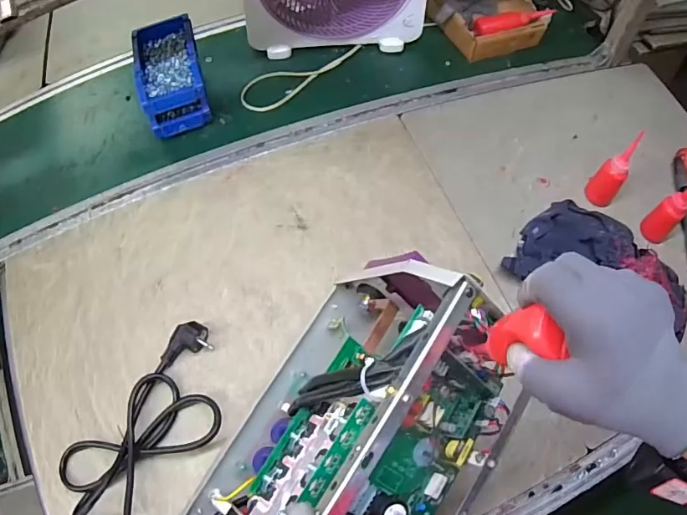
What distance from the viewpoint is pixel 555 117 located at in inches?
34.07

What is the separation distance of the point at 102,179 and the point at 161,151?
0.113m

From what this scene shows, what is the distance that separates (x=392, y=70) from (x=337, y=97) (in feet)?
0.396

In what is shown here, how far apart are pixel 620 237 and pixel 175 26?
80.0cm

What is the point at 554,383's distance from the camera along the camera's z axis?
0.864ft

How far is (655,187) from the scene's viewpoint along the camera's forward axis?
799mm

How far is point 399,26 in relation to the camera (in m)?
0.878

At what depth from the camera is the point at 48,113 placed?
0.880 metres

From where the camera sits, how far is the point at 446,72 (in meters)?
0.917

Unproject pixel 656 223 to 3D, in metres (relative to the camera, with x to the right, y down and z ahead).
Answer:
(0.499, -0.058, 0.715)

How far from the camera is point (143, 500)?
1.850 feet

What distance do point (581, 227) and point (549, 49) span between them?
0.457m

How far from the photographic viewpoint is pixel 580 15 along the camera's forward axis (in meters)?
1.039

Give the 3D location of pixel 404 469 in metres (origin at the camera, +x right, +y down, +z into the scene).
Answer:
(0.047, 0.179, 0.408)

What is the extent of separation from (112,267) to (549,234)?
65.4 cm

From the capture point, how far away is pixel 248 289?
704mm

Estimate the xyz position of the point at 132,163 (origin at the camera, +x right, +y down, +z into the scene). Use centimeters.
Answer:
(-36.3, -15.9, 81.6)
